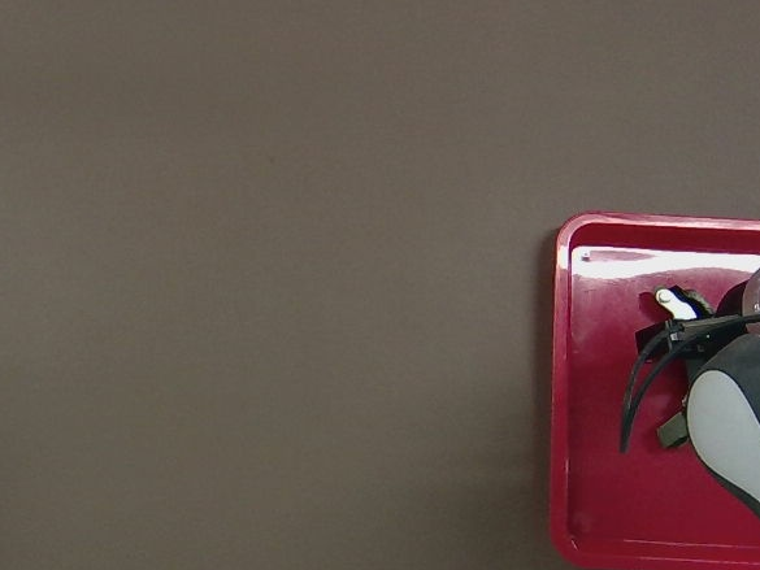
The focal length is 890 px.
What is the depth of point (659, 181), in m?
0.88
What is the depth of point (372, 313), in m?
0.86
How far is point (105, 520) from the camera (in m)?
0.84
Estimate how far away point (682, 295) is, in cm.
84.1
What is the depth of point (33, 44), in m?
0.89
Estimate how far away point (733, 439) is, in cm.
53.1
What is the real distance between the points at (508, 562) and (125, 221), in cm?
49.3
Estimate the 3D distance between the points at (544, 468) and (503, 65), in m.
0.40
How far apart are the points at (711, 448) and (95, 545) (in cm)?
53.7
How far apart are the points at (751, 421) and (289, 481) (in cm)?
42.3
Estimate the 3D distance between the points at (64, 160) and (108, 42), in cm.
12.8
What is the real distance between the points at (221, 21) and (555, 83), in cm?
33.9
